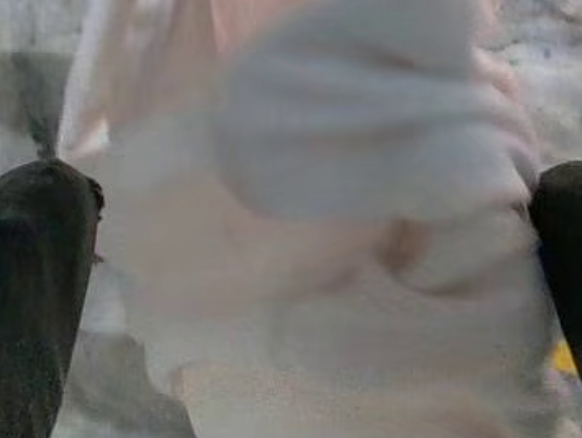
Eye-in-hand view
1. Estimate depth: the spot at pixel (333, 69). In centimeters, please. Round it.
8 cm
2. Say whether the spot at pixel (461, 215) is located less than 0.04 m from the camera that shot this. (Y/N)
N
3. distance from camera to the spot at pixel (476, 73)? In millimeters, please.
80 mm
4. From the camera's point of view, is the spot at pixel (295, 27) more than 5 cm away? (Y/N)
Y
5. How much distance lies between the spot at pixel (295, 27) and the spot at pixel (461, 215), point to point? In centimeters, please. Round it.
3 cm
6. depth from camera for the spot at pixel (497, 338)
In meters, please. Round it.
0.09 m
